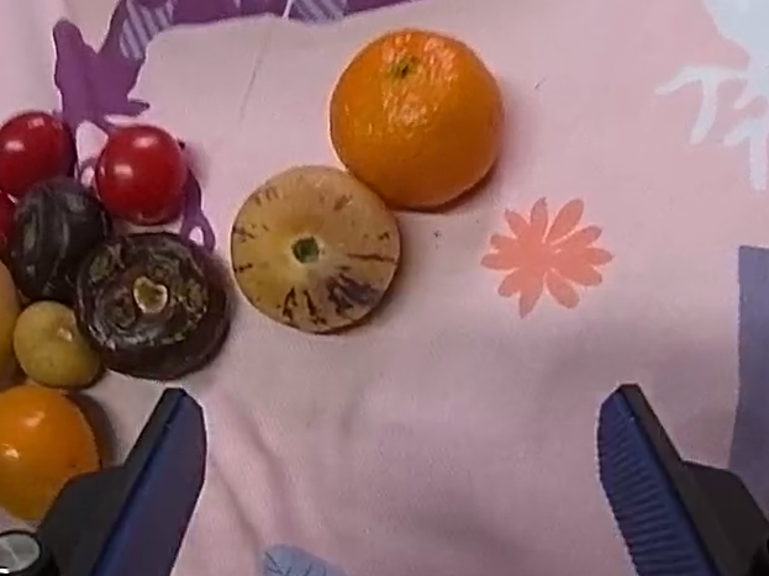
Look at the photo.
Q: i need the depth for the tan speckled fruit near (316, 252)
A: 0.182 meters
Q: Could you tell me the width of the tan speckled fruit near (316, 252)?
A: 0.041 meters
Q: Exceeds 0.02 meters in width: the orange near (412, 112)?
A: Yes
